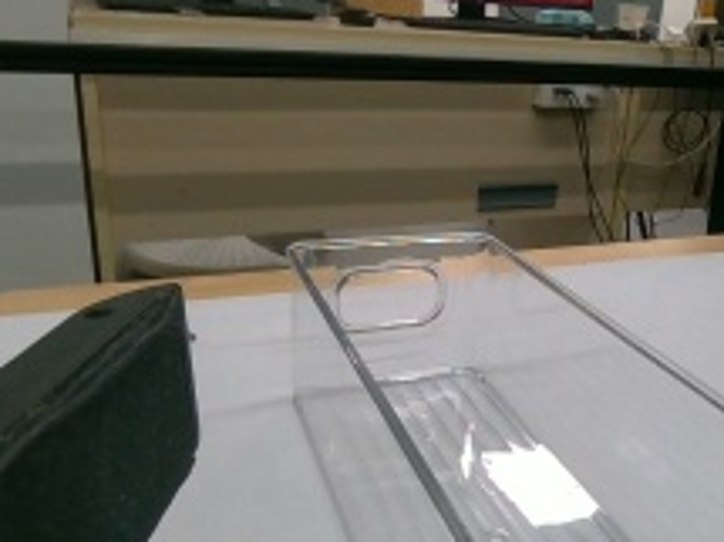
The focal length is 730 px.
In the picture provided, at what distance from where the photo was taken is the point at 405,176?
5.247 ft

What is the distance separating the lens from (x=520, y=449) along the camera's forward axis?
31.0 cm

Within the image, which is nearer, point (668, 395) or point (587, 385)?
point (668, 395)

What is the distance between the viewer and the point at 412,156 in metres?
1.584

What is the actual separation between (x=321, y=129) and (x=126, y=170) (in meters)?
0.377

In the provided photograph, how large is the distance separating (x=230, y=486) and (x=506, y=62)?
1.072 m

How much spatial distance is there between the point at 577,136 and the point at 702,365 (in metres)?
1.348

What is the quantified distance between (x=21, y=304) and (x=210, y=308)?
0.435 feet

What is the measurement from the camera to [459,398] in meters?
0.349

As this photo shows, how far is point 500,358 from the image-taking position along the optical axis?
346 mm

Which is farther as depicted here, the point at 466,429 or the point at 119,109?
the point at 119,109

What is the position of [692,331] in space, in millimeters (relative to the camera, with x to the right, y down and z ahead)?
(204, 38, 428)

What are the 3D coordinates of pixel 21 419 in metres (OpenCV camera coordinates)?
(-0.028, 0.013, 0.066)

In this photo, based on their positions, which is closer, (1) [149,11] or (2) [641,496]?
(2) [641,496]

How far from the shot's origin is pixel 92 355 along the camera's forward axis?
0.077 m

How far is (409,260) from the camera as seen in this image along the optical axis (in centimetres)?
34.6

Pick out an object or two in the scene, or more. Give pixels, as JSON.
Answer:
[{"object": "tray", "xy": [324, 304]}]

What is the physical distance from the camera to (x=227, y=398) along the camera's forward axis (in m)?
0.353
